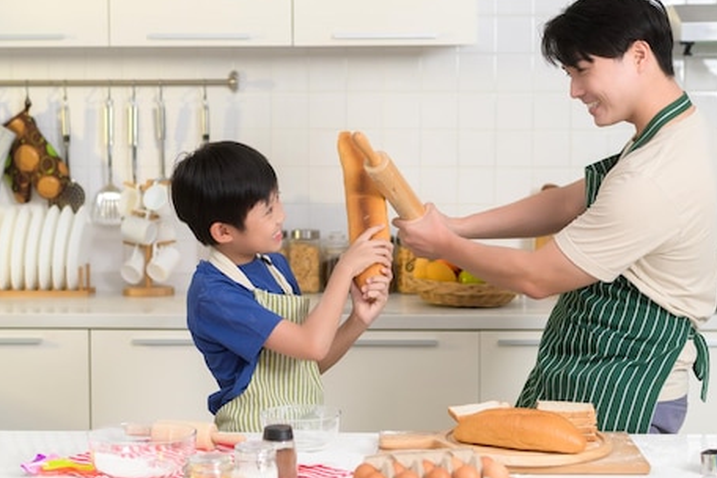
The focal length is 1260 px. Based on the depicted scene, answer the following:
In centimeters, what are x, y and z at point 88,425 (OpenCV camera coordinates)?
(-75, 52, 351)

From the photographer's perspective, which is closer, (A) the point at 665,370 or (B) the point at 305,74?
(A) the point at 665,370

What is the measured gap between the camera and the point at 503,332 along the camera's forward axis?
345 cm

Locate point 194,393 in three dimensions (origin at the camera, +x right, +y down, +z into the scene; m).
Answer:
(-0.46, 0.43, 3.50)

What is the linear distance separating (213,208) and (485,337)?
134cm

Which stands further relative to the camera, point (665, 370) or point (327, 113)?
point (327, 113)

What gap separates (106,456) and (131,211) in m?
2.17

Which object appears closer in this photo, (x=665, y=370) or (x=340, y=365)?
(x=665, y=370)

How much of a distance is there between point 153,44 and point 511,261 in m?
1.71

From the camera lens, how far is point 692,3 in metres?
3.94

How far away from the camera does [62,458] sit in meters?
1.90

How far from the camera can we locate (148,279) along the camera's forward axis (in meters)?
3.92

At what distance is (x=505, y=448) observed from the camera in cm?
192

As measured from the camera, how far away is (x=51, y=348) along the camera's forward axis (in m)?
3.50

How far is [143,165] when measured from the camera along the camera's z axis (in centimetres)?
406

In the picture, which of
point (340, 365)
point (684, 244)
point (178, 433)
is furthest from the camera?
point (340, 365)

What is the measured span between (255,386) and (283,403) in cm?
6

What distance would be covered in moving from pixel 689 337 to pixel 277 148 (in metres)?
1.93

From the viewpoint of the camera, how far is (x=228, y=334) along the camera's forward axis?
225cm

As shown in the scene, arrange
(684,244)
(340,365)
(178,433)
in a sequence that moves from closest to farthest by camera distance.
(178,433) → (684,244) → (340,365)

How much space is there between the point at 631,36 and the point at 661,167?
25 centimetres

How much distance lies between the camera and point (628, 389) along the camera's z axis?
7.57 feet

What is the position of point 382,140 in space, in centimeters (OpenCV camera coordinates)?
(8, -32, 403)
